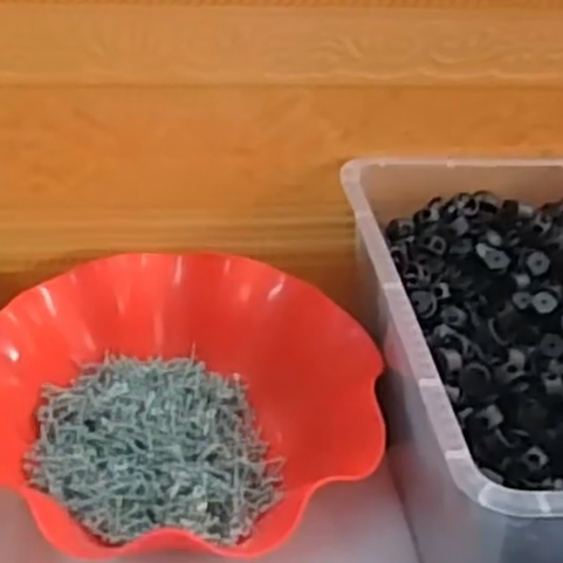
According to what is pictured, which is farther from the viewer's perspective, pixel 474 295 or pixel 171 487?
pixel 474 295

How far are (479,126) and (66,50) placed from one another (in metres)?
0.263

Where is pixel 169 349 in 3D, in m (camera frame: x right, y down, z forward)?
(-0.072, 0.043, 0.573)

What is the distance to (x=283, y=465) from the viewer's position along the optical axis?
518 mm

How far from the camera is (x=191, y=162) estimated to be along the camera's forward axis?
22.79 inches

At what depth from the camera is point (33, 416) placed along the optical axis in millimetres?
520

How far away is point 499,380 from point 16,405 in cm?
27.0

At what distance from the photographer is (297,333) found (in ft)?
1.833

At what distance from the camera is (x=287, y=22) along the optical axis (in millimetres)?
539

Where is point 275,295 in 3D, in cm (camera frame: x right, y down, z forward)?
(-0.4, 0.9, 56.6)

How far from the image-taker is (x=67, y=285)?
56.0 centimetres

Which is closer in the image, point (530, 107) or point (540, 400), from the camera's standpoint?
point (540, 400)

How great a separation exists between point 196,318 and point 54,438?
118 mm

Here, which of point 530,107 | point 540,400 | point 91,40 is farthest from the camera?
point 530,107

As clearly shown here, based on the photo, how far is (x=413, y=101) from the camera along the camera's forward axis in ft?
1.870

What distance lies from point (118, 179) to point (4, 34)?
4.42 inches

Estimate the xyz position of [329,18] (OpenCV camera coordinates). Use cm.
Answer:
(2.8, -15.6, 54.1)

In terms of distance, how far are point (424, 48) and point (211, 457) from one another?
274 millimetres

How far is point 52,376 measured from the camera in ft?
1.786

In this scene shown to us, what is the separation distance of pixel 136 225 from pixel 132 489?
19.4 centimetres

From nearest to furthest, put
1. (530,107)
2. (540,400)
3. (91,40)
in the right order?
(540,400), (91,40), (530,107)

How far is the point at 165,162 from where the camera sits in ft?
1.888

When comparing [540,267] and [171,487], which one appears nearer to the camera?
[171,487]
